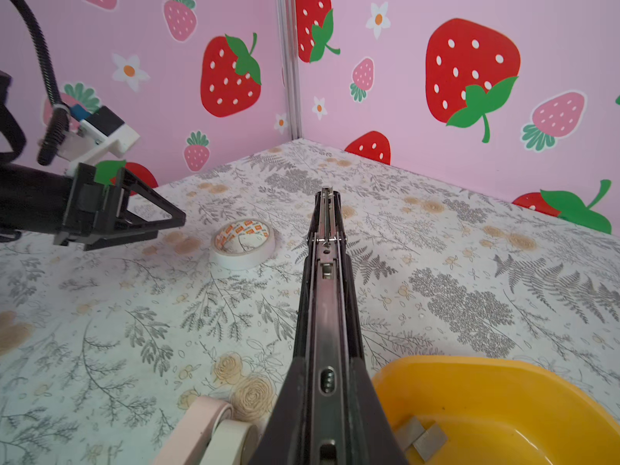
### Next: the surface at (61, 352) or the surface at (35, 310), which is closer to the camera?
surface at (61, 352)

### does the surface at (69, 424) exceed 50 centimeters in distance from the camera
No.

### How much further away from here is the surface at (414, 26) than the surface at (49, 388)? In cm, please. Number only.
24.0

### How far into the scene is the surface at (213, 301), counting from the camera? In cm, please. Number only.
33.9

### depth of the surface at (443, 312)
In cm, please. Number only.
30.1

